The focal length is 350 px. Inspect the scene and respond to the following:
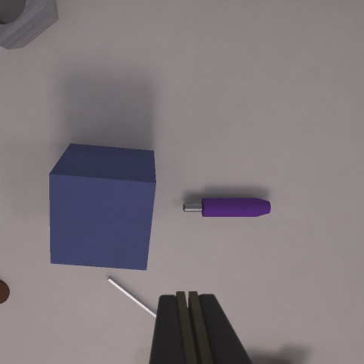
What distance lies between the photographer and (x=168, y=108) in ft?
0.60

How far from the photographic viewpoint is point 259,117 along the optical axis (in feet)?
0.62

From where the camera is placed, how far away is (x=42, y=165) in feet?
0.62

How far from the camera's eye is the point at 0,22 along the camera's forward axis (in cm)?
15.6

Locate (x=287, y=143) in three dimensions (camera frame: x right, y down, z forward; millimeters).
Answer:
(56, -21, 197)

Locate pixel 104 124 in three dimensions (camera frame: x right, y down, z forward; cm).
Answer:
(-4.0, -3.0, 18.3)

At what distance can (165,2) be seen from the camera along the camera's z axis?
16.4cm

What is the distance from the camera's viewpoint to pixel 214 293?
9.13 inches

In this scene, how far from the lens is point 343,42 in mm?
179

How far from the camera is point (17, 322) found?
0.747 ft

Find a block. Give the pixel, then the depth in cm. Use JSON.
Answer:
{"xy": [101, 207], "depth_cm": 15.2}

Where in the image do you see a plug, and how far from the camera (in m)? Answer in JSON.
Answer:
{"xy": [229, 207], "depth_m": 0.197}
